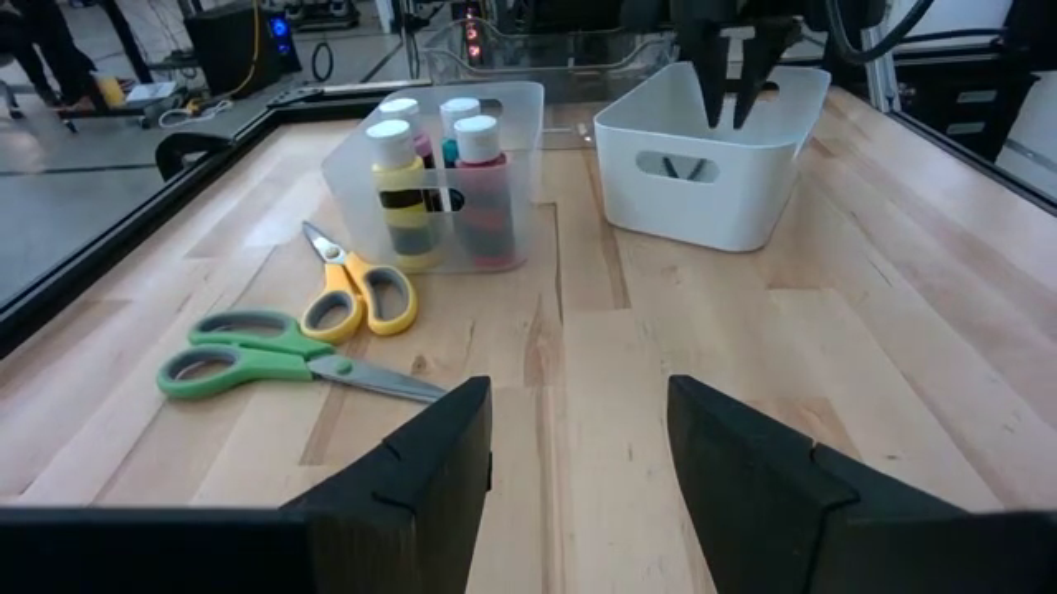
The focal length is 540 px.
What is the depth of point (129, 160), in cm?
312.5
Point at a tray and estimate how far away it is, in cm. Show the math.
Pixel: (694, 182)
Edges: (593, 122), (797, 166)
Apparent span = sqrt((797 - 593)^2 + (166 - 122)^2) = 209 px
Physical span: about 13.5 cm
Depth = focal length * physical span / apparent span = 540 * 13.5 / 209 = 34.9 cm
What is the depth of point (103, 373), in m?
0.325
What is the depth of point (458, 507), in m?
0.076
